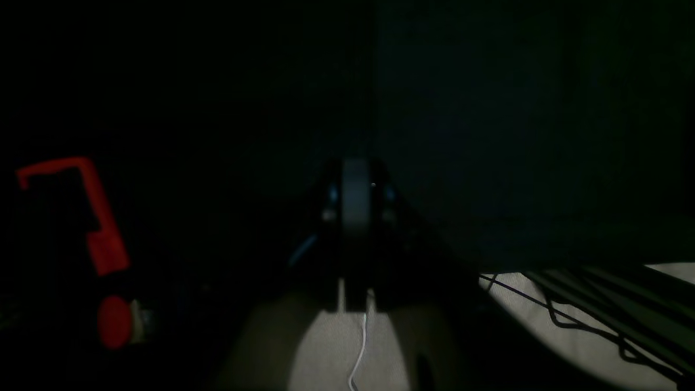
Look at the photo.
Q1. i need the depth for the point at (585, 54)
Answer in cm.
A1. roughly 17.8 cm

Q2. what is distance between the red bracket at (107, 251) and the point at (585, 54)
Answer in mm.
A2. roughly 250 mm

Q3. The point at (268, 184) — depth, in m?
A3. roughly 0.175 m

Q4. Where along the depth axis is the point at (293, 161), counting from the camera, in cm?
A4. roughly 17.5 cm

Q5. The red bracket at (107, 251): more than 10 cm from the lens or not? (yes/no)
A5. yes

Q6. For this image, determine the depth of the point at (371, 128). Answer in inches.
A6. roughly 6.9 in

